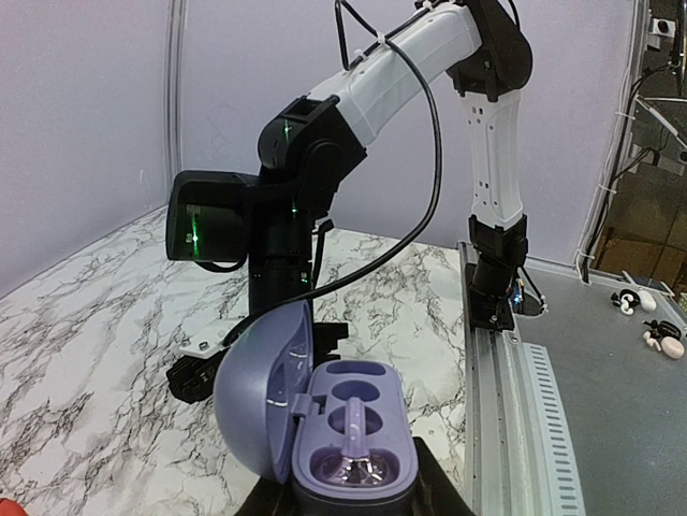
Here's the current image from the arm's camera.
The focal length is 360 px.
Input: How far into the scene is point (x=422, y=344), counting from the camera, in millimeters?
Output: 446 mm.
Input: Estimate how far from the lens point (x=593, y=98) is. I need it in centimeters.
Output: 56.0 cm.
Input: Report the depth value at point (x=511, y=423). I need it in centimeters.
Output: 33.9 cm.
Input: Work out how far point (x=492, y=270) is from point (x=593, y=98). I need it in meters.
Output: 0.436 m.
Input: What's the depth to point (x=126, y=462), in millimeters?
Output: 247 mm.
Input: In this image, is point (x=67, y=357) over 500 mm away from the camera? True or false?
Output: False.
